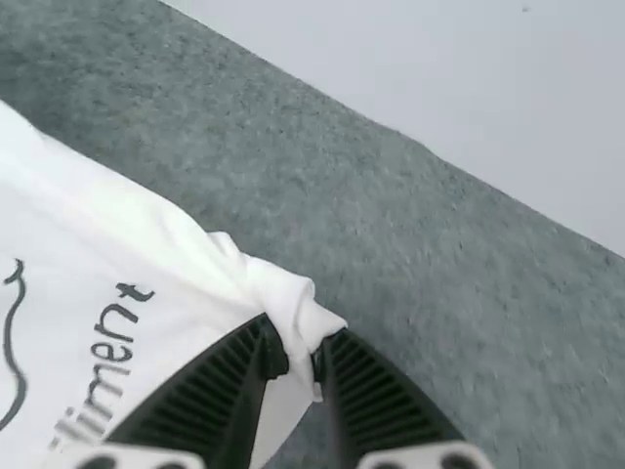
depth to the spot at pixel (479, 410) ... 28.9 cm
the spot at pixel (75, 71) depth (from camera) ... 27.6 cm
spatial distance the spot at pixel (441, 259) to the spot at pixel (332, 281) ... 9.5 cm
